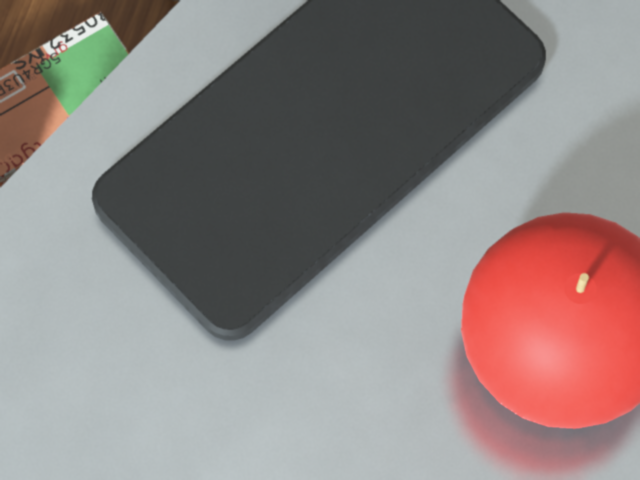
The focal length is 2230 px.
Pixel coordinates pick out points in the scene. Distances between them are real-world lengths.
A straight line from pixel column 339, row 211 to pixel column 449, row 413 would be 0.074 m long.
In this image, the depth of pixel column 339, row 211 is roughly 0.718 m.
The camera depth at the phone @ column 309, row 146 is 0.726 m.
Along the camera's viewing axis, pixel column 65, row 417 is 0.703 m out.
